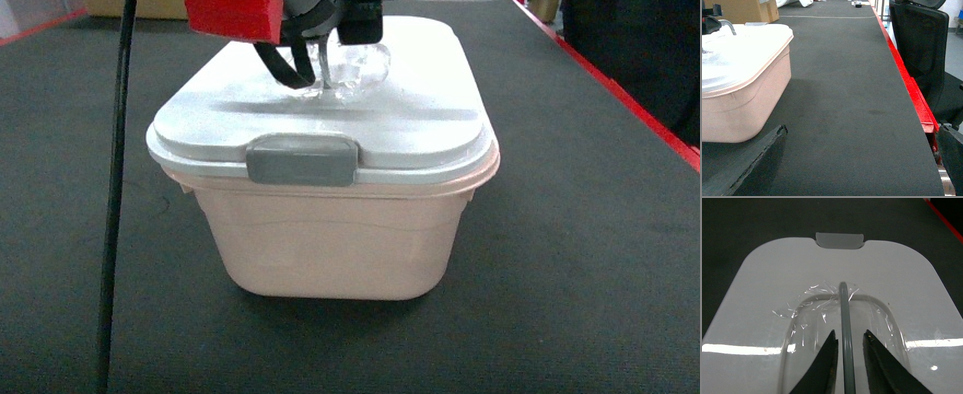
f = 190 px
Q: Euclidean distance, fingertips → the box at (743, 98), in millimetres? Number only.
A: 267
